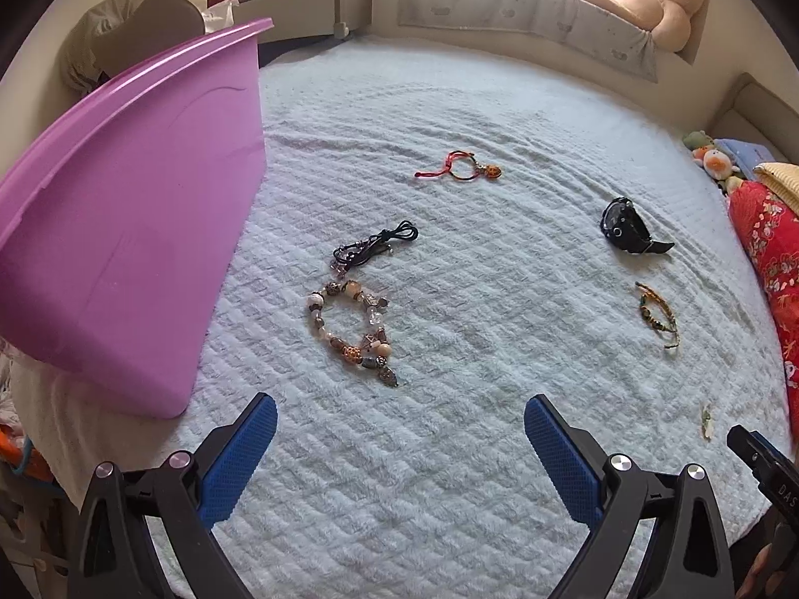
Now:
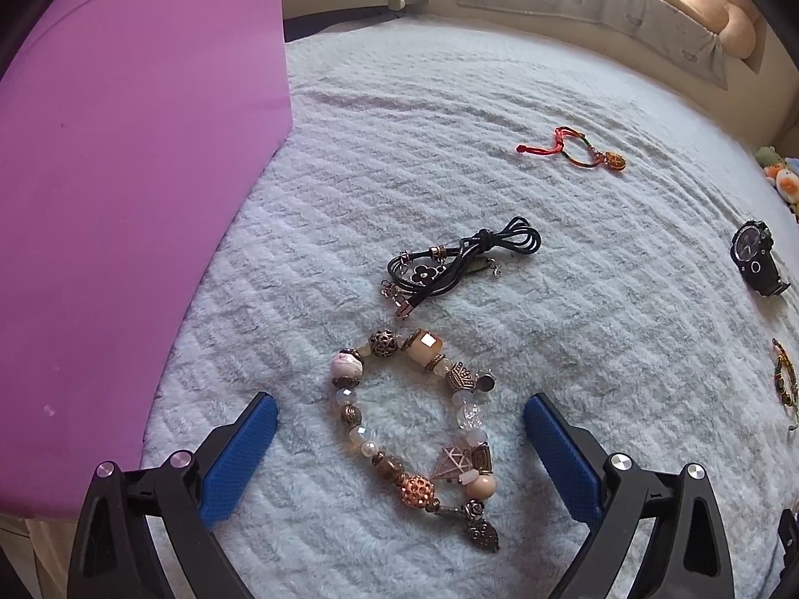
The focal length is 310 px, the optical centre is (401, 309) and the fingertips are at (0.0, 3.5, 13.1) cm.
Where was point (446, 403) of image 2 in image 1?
[364, 314]
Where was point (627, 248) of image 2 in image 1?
[483, 230]
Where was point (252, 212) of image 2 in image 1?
[251, 228]
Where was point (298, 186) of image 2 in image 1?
[278, 211]
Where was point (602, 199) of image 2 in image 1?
[472, 201]
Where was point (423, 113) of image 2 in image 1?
[355, 152]
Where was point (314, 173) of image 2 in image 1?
[286, 202]
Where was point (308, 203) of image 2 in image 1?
[285, 222]
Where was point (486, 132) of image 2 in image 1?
[397, 163]
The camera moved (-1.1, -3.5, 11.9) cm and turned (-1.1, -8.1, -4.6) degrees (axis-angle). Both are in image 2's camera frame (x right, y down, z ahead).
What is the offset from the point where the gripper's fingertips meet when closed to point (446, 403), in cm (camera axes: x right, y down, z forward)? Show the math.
Match in image 1: (364, 314)
Lens distortion: small
Corrected for the turn = (364, 314) rotated by (1.1, 8.1, 4.6) degrees = (408, 307)
Parallax in y = 307 - 403 = -96 px
Pixels from centre = 307 - 309 = -2 px
Depth = (focal length × move down - pixels from centre × move ahead) / parallax = (310 × (-3.5) - (-2) × 11.9) / (-96) = (-1085 - (-23.8)) / (-96) = -1061.2 / (-96) = 11.1 cm
Right of the camera ≈ 1.7 cm
Down from the camera ≈ 3.5 cm
From the fingertips = (right, down, depth) - fingertips = (1.7, 3.5, 11.1) - (0.0, 3.5, 13.1) = (1.7, 0.0, -2.0) cm
Would closing now pinch that exact spot? yes
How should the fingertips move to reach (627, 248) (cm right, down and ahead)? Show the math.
Match in image 1: (483, 230)
Lens distortion: too large to triangulate
Depth ≈ 14.3 cm
Right of the camera ≈ 13.2 cm
Down from the camera ≈ -3.6 cm
From the fingertips = (right, down, depth) - fingertips = (13.2, -3.6, 14.3) - (0.0, 3.5, 13.1) = (13.2, -7.1, 1.2) cm
Would closing now pinch that exact spot? no
